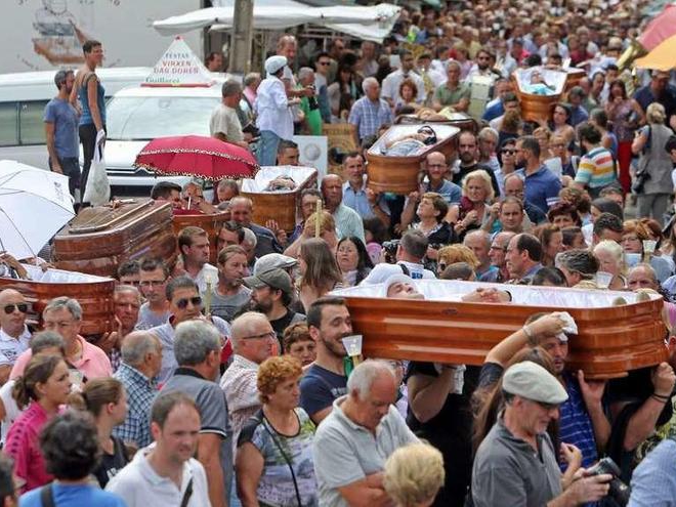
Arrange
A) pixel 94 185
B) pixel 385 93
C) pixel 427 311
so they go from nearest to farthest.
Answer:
pixel 427 311
pixel 94 185
pixel 385 93

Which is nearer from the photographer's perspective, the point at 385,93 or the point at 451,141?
the point at 451,141

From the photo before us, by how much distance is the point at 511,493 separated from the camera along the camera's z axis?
299 inches

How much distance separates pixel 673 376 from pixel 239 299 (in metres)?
3.91

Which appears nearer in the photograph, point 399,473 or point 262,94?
point 399,473

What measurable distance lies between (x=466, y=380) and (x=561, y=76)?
15.0 metres

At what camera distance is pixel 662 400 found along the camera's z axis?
8.74 m

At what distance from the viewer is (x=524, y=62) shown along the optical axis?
29176mm

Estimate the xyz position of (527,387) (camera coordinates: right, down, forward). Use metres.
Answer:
(0.79, 0.56, 7.60)

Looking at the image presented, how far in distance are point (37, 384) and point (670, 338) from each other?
123 inches

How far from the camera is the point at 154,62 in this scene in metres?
27.4

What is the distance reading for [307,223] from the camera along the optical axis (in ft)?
46.0

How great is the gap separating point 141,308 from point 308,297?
108 cm

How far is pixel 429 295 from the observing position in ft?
32.2

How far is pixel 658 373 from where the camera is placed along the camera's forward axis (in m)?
8.71

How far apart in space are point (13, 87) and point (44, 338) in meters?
12.3

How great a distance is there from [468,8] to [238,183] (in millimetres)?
33608

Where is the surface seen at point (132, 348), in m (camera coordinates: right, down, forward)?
(-1.04, 0.48, 9.17)

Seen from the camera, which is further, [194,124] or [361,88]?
[361,88]

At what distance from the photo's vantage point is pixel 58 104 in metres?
18.9

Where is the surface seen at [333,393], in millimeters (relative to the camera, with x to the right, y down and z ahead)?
(-23, 688, 8922)

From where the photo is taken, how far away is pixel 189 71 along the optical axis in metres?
21.2

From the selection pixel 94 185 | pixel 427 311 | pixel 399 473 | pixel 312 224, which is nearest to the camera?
pixel 399 473
